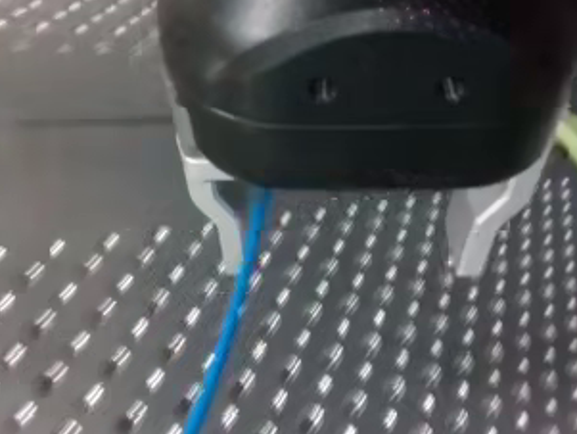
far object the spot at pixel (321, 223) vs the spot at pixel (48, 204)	spot at pixel (321, 223)
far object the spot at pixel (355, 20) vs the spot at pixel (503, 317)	spot at pixel (503, 317)
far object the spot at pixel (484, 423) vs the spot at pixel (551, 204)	spot at pixel (551, 204)
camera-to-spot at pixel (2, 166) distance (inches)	9.4
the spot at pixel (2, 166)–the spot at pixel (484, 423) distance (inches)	8.7
